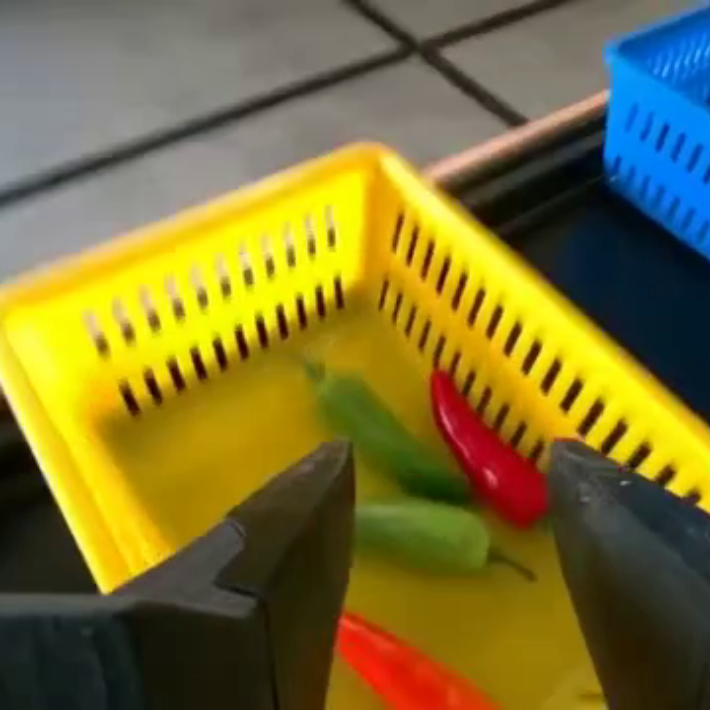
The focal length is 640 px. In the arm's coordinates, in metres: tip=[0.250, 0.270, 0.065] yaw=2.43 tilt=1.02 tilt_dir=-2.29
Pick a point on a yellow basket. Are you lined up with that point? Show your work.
Yellow basket: pixel (160, 314)
Going straight down, the gripper lands at: (433, 602)
Offset right in the image ≈ -0.074 m
Offset up in the image ≈ 0.061 m
Image right, in the arm's axes = (cos(yaw), sin(yaw)) = (cos(2.43), sin(2.43)) = (-0.757, 0.653)
Image up, in the arm's axes = (-sin(yaw), cos(yaw)) = (-0.653, -0.757)
Move = offset right × image right + offset up × image up = -0.074 × (-0.757, 0.653) + 0.061 × (-0.653, -0.757) = (0.016, -0.094) m
Target = tip + move = (0.250, 0.270) + (0.016, -0.094) = (0.266, 0.176) m
Length of the move = √(0.016² + (-0.094)²) = 0.095 m
Lined up (within 0.02 m)? 0.095 ≥ 0.02, so no
